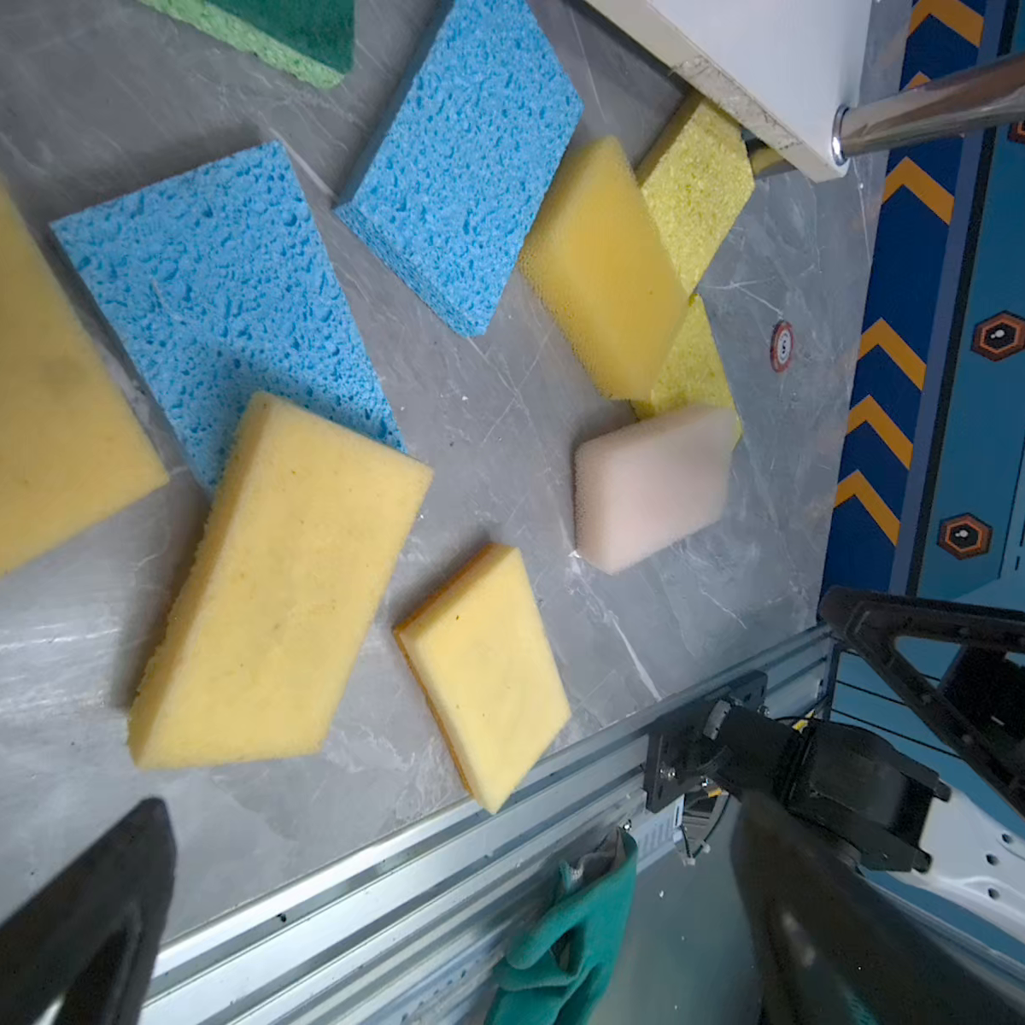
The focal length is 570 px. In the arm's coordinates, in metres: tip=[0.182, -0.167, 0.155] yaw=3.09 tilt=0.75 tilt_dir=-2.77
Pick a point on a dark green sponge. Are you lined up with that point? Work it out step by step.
Dark green sponge: at (296, 48)
Spot straight below the gripper: (210, 625)
Error right in the image ~ 0.043 m
Error up in the image ~ 0.168 m
Image right, in the arm's axes = (cos(yaw), sin(yaw)) = (cos(3.09), sin(3.09)) = (-0.999, 0.052)
Image up, in the arm's axes = (-sin(yaw), cos(yaw)) = (-0.052, -0.999)
Move = error right * image right + error up * image up = 0.043 * (-0.999, 0.052) + 0.168 * (-0.052, -0.999) = (-0.052, -0.166) m
Target = tip + move = (0.182, -0.167) + (-0.052, -0.166) = (0.130, -0.333) m
Distance to move = sqrt((-0.052)**2 + (-0.166)**2) = 0.174 m
Lined up (within 0.02 m)? 0.174 >= 0.02, so no
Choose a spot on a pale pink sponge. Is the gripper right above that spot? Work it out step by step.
Pale pink sponge: at (649, 475)
Spot straight below the gripper: (210, 625)
Error right in the image ~ 0.245 m
Error up in the image ~ 0.023 m
Image right, in the arm's axes = (cos(yaw), sin(yaw)) = (cos(3.09), sin(3.09)) = (-0.999, 0.052)
Image up, in the arm's axes = (-sin(yaw), cos(yaw)) = (-0.052, -0.999)
Move = error right * image right + error up * image up = 0.245 * (-0.999, 0.052) + 0.023 * (-0.052, -0.999) = (-0.246, -0.010) m
Target = tip + move = (0.182, -0.167) + (-0.246, -0.010) = (-0.064, -0.177) m
Distance to move = sqrt((-0.246)**2 + (-0.010)**2) = 0.246 m
Lined up (within 0.02 m)? 0.246 >= 0.02, so no
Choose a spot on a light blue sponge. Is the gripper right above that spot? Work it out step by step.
Light blue sponge: at (450, 179)
Spot straight below the gripper: (210, 625)
Error right in the image ~ 0.109 m
Error up in the image ~ 0.145 m
Image right, in the arm's axes = (cos(yaw), sin(yaw)) = (cos(3.09), sin(3.09)) = (-0.999, 0.052)
Image up, in the arm's axes = (-sin(yaw), cos(yaw)) = (-0.052, -0.999)
Move = error right * image right + error up * image up = 0.109 * (-0.999, 0.052) + 0.145 * (-0.052, -0.999) = (-0.116, -0.139) m
Target = tip + move = (0.182, -0.167) + (-0.116, -0.139) = (0.066, -0.306) m
Distance to move = sqrt((-0.116)**2 + (-0.139)**2) = 0.181 m
Lined up (within 0.02 m)? 0.181 >= 0.02, so no
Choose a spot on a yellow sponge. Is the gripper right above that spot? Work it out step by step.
Yellow sponge: at (598, 268)
Spot straight below the gripper: (210, 625)
Error right in the image ~ 0.195 m
Error up in the image ~ 0.122 m
Image right, in the arm's axes = (cos(yaw), sin(yaw)) = (cos(3.09), sin(3.09)) = (-0.999, 0.052)
Image up, in the arm's axes = (-sin(yaw), cos(yaw)) = (-0.052, -0.999)
Move = error right * image right + error up * image up = 0.195 * (-0.999, 0.052) + 0.122 * (-0.052, -0.999) = (-0.201, -0.112) m
Target = tip + move = (0.182, -0.167) + (-0.201, -0.112) = (-0.019, -0.279) m
Distance to move = sqrt((-0.201)**2 + (-0.112)**2) = 0.230 m
Lined up (within 0.02 m)? 0.230 >= 0.02, so no
